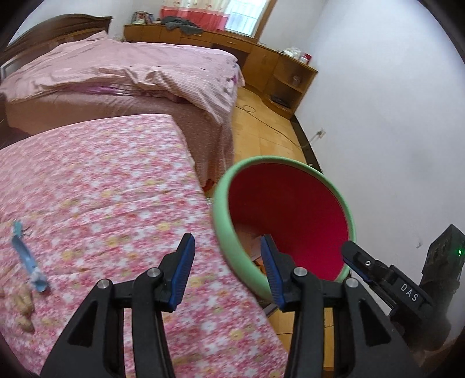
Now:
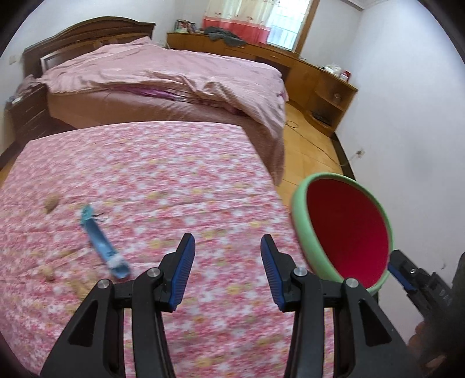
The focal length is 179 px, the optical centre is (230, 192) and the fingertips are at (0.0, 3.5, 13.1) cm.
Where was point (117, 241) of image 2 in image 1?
[39, 254]
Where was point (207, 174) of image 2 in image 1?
[119, 174]
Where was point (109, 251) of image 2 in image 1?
[33, 265]
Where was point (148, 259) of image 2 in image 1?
[61, 271]
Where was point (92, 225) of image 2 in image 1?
[18, 241]
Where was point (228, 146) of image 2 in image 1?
[149, 139]
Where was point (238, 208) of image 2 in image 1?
[145, 209]
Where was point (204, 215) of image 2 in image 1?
[109, 220]
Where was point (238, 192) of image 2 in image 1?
[148, 190]
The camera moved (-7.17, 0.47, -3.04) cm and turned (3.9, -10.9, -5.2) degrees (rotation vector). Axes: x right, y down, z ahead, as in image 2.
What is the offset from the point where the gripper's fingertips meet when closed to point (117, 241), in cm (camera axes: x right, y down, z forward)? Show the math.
In image 1: (39, 254)
Lens distortion: too large to triangulate
Depth ≈ 16.5 cm
Right of the camera ≈ -12.5 cm
Down from the camera ≈ 5.5 cm
Offset = (right, down, depth) - fingertips = (-12.5, 5.5, 16.5) - (0.0, 3.5, 13.1) = (-12.5, 2.0, 3.4) cm
Between the fingers? no
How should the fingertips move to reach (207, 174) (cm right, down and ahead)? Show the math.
In image 1: (119, 174)
Lens distortion: too large to triangulate
Depth ≈ 26.4 cm
Right of the camera = (x - centre x) · depth / focal length = (207 - 230) · 26.4 / 179 = -3.4 cm
Down from the camera = (y - centre y) · depth / focal length = (174 - 192) · 26.4 / 179 = -2.7 cm
Offset = (right, down, depth) - fingertips = (-3.4, -2.7, 26.4) - (0.0, 3.5, 13.1) = (-3.4, -6.2, 13.3) cm
Between the fingers? no
